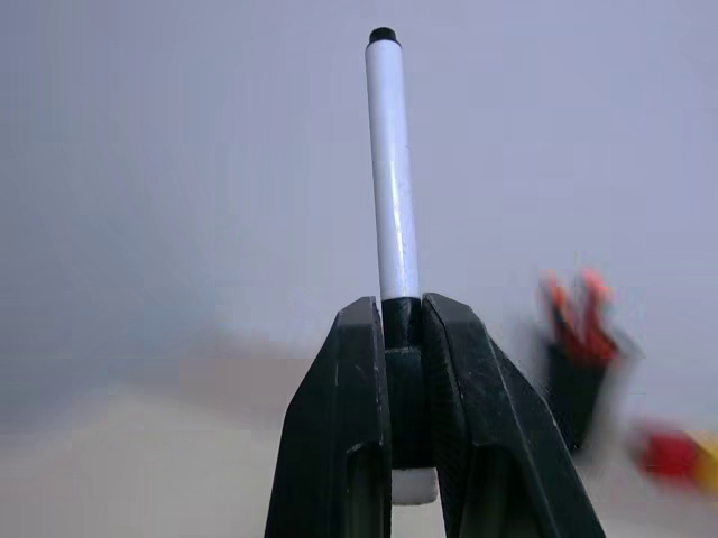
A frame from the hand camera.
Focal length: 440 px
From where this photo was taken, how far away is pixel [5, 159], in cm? It's roughly 79.5 cm from the lens.
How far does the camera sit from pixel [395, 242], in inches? The depth is 3.9 in.
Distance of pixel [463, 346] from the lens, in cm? Around 7.2 cm.
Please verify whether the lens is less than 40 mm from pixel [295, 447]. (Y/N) N.
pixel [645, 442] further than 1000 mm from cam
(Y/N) N.
